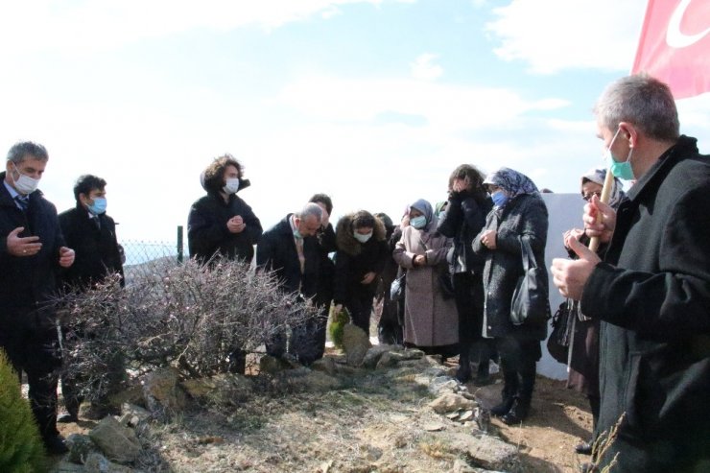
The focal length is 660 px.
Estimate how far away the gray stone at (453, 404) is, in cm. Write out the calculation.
Edges: (430, 408), (473, 399)
Physical size ≈ 29.5 cm
Size in the image = sqrt((473 - 430)^2 + (408 - 399)^2) = 44 px
Distance from the camera = focal length * physical size / size in the image = 660 * 29.5 / 44 = 442.5 cm
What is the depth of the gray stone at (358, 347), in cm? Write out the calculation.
Edges: (350, 321), (357, 366)
Physical size ≈ 39.7 cm
Size in the image = sqrt((357 - 350)^2 + (366 - 321)^2) = 46 px
Distance from the camera = focal length * physical size / size in the image = 660 * 39.7 / 46 = 569.6 cm
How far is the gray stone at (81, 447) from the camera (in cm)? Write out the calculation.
Edges: (81, 434), (81, 464)
Physical size ≈ 15.7 cm
Size in the image = 464 - 434 = 30 px
Distance from the camera = focal length * physical size / size in the image = 660 * 15.7 / 30 = 345.4 cm
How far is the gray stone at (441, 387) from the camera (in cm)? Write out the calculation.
Edges: (429, 388), (457, 383)
Physical size ≈ 21.3 cm
Size in the image = sqrt((457 - 429)^2 + (388 - 383)^2) = 28 px
Distance from the camera = focal length * physical size / size in the image = 660 * 21.3 / 28 = 502.1 cm
